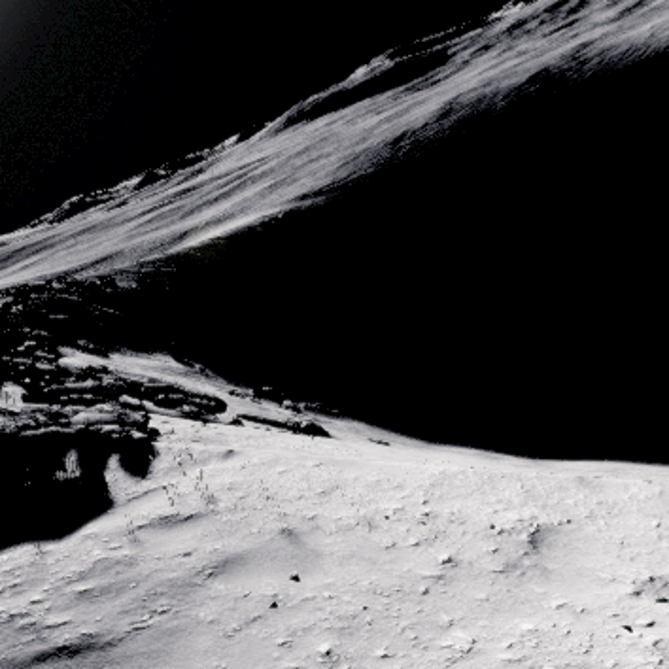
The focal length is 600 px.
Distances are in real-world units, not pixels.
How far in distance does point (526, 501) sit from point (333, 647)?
2.71m

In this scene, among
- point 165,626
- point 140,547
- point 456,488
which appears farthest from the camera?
point 456,488

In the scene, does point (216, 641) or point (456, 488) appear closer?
point (216, 641)

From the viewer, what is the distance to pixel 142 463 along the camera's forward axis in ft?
25.2

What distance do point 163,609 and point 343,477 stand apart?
2771 mm

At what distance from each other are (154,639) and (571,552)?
3.16 metres

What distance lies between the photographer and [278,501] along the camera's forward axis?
611 centimetres

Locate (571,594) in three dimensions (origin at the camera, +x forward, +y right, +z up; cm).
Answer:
(420, 162, -179)

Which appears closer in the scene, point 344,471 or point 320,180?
point 344,471

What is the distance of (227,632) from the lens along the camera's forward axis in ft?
13.0

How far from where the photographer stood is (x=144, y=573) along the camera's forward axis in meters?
4.81

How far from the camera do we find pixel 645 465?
2381 cm

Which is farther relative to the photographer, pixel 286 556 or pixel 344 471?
pixel 344 471

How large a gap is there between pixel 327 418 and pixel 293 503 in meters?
18.9

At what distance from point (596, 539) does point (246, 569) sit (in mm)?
2824

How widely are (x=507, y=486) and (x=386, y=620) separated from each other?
257cm

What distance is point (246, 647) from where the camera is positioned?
3.80 m

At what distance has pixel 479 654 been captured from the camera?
353 centimetres

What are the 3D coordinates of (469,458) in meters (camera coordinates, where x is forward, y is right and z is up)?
(22.10, 4.85, -4.54)

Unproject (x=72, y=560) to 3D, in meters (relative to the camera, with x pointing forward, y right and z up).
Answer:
(5.11, -2.27, -1.96)

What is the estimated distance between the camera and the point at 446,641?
12.2 feet

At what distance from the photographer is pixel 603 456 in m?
25.7

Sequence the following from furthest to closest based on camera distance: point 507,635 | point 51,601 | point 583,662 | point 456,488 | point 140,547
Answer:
point 456,488
point 140,547
point 51,601
point 507,635
point 583,662
